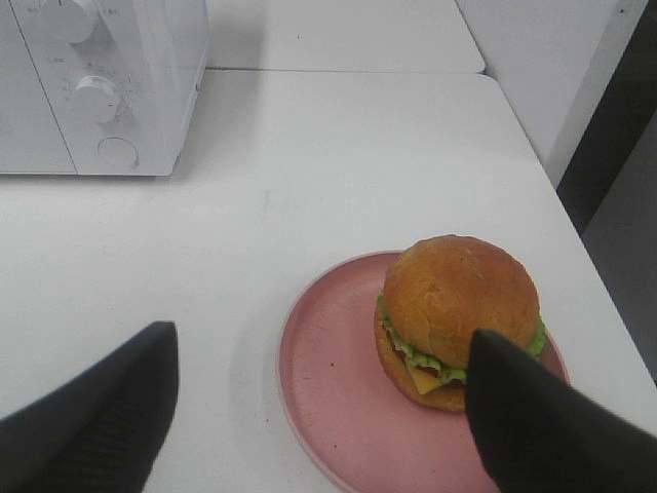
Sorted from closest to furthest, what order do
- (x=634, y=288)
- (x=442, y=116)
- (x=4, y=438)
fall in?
(x=4, y=438), (x=442, y=116), (x=634, y=288)

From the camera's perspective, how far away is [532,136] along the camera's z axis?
0.601 metres

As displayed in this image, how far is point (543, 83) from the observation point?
57.5cm

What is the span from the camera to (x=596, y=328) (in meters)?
0.425

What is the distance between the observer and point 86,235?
476 millimetres

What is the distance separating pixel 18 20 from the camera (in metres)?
0.394

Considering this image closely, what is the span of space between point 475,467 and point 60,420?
32.1 cm

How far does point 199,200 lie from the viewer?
51.1cm

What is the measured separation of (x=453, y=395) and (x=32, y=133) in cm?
42.2

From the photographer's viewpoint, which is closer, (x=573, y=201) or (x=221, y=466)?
(x=221, y=466)

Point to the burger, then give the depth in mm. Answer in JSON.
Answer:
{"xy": [458, 319], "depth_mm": 313}

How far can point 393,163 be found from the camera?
56.1 centimetres

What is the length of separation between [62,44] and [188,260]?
0.655 feet

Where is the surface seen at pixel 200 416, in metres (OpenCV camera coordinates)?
(-0.090, 0.133, 0.362)

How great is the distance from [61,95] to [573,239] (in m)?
0.480

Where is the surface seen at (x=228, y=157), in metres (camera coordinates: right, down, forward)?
(-0.109, -0.075, 0.558)

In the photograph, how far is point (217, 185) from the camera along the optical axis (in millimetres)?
527

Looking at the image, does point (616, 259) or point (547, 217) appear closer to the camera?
point (547, 217)

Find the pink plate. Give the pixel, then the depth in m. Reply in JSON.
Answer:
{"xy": [330, 380], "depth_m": 0.375}
